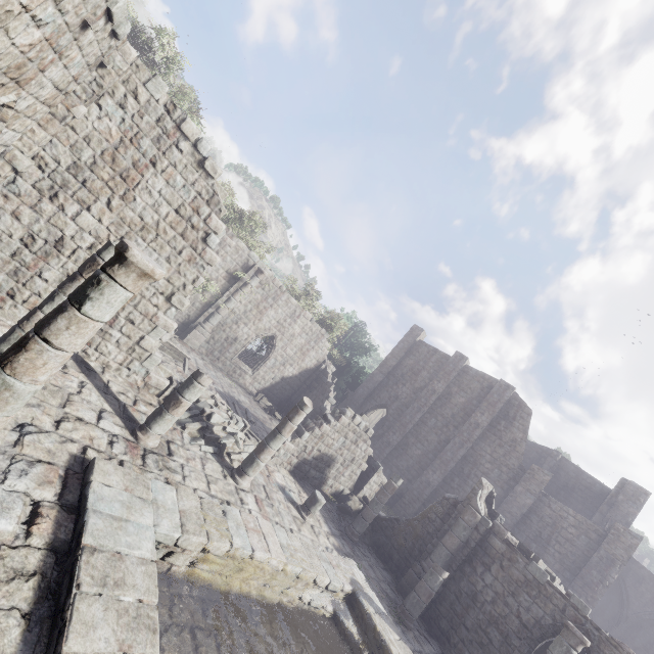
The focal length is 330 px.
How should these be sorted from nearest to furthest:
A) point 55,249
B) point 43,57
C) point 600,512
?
1. point 43,57
2. point 55,249
3. point 600,512

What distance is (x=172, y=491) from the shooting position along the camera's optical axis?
278 inches

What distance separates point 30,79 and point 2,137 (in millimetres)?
1804

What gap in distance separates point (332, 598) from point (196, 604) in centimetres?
522

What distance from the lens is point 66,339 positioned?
384 cm

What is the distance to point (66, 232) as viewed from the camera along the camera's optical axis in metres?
8.51

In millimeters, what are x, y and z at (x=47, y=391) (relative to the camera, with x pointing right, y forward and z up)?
(-6113, 7152, -1419)

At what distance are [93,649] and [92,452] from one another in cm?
384

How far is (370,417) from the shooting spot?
30.6 metres

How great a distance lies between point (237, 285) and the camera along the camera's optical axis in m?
20.6

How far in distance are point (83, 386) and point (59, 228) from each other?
4.12 meters

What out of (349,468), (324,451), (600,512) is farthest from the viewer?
(600,512)

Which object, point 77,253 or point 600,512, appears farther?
point 600,512

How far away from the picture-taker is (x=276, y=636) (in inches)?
268

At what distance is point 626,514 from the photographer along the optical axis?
23359mm

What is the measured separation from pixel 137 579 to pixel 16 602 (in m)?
1.39

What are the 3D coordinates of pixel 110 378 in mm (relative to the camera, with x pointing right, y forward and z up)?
(-6439, 9742, -1537)

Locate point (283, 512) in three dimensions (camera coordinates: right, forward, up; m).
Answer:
(-1.48, 11.17, -6.34)

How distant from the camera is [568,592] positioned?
11.8m

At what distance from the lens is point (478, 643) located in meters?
11.8

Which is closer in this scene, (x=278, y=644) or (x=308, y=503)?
(x=278, y=644)

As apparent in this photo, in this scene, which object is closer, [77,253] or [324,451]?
[77,253]

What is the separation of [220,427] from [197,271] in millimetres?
5490
